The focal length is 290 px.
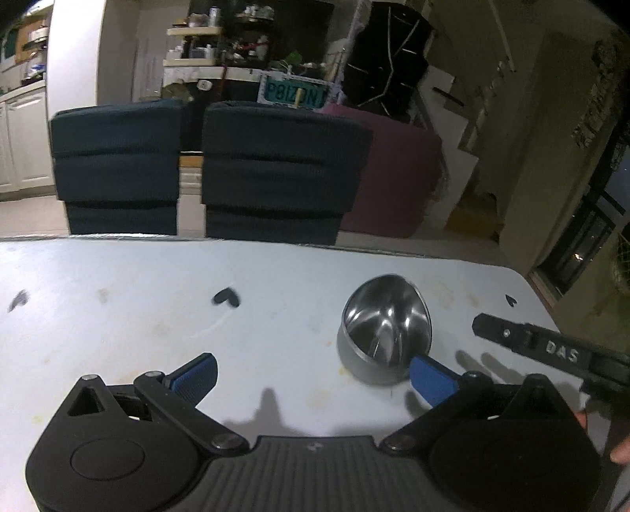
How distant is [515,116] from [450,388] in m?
2.657

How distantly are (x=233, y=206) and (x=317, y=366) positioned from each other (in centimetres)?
53.0

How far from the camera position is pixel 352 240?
1.787m

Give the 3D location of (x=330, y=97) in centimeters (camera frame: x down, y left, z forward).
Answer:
(-107.3, -8.5, 140.7)

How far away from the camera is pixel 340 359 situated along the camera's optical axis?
0.262 meters

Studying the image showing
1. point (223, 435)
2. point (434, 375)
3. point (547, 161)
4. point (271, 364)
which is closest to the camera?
point (223, 435)

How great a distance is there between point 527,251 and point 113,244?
2.656 m

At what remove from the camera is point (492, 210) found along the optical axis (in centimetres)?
228.0

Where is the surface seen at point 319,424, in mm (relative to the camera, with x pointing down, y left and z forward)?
(107, -3, 213)

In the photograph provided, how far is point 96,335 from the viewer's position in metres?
0.211

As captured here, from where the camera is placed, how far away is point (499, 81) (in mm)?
1308

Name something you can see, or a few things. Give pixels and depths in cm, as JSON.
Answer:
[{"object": "small steel bowl", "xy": [386, 327], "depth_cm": 28.1}, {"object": "white table", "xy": [119, 316], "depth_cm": 23.3}]

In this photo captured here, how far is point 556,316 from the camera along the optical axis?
5.501 ft

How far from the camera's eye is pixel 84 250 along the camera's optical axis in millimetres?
274

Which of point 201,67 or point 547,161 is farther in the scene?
point 547,161

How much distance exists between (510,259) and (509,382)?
7.977ft

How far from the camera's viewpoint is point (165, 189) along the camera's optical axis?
1.966ft

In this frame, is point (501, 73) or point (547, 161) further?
point (547, 161)
